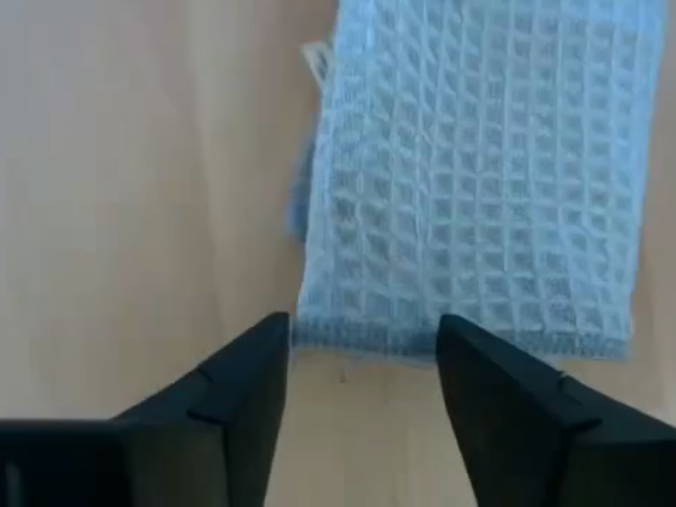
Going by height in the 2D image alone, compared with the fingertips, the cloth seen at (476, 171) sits higher.
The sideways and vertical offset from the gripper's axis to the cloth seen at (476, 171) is 3 cm right and 4 cm up.
